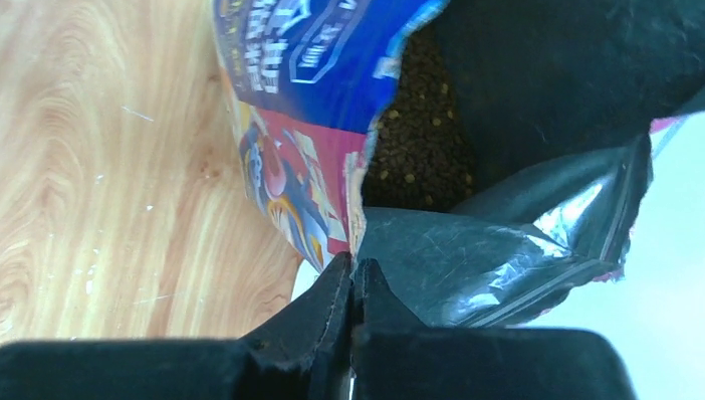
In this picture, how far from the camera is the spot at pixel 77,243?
31.6 centimeters
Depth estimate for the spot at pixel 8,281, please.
29.4 centimeters
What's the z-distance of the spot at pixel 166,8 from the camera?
33.9 centimeters
